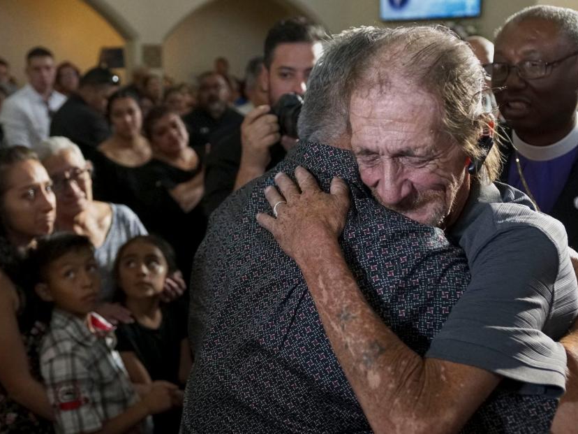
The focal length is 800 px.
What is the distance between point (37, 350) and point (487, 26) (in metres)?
9.29

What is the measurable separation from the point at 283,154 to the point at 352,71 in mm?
1093

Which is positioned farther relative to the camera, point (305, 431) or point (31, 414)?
point (31, 414)

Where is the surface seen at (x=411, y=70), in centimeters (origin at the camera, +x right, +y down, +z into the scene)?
(16, -20, 106)

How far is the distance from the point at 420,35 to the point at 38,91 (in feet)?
17.8

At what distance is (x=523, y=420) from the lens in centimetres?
94

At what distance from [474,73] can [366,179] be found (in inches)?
8.2

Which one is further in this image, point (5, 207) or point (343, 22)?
point (343, 22)

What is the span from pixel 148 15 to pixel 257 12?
3464 mm

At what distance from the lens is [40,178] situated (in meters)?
2.39

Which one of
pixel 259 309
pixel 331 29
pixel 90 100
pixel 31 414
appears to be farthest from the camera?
pixel 331 29

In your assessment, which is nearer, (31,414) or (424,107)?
(424,107)

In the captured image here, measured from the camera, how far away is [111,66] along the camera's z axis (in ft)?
21.1

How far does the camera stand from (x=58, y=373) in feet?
7.06

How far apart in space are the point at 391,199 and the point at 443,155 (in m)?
0.10

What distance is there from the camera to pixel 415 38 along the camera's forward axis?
1.07m

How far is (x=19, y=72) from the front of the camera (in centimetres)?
1235

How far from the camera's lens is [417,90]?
41.8 inches

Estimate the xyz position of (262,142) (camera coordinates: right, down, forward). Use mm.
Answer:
(-68, -193, 2080)

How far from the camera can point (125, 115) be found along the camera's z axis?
13.6 ft

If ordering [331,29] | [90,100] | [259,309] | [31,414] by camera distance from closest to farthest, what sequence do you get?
[259,309] < [31,414] < [90,100] < [331,29]

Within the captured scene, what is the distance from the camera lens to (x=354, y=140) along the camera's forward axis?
3.71 feet

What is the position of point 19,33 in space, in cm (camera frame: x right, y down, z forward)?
(-415, -283, 1223)
